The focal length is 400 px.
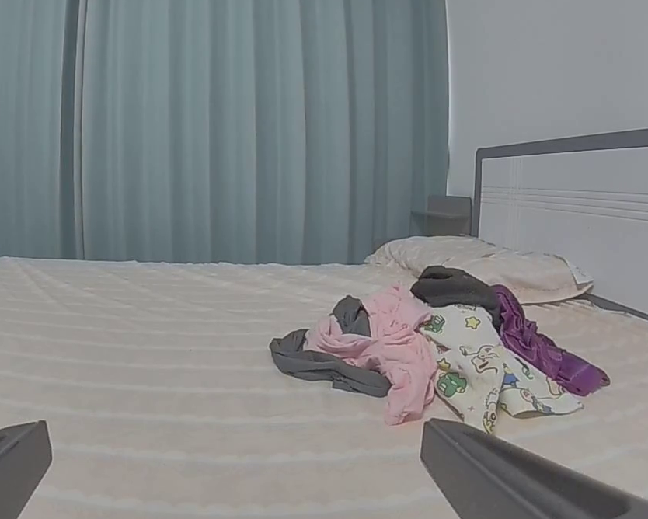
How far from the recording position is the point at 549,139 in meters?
1.22

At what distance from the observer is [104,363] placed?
59.6 cm

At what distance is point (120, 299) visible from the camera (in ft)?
3.10

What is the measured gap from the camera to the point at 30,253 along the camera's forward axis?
5.035 ft

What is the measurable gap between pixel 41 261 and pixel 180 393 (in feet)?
3.77

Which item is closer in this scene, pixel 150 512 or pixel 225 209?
pixel 150 512

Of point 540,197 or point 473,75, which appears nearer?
point 540,197

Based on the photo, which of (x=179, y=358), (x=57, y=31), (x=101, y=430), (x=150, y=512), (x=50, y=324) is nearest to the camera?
(x=150, y=512)

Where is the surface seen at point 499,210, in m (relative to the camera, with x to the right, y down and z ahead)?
(0.664, -0.172, 1.494)

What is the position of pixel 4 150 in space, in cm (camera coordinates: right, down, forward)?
(-145.1, -49.9, 143.4)

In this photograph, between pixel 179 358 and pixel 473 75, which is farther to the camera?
pixel 473 75

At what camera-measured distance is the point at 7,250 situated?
1.51m

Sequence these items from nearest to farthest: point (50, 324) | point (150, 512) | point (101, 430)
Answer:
1. point (150, 512)
2. point (101, 430)
3. point (50, 324)

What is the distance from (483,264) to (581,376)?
50.4 cm

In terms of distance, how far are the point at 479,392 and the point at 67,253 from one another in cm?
175.0

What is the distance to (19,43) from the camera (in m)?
1.36

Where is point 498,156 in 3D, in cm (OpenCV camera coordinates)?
(67.0, -37.5, 148.4)

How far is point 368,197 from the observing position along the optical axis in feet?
6.19

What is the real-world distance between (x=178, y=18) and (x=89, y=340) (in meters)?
1.51

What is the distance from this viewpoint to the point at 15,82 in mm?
1393

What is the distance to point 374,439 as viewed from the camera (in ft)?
1.58

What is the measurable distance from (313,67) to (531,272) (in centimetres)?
122.4

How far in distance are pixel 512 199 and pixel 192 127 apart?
1.31 metres
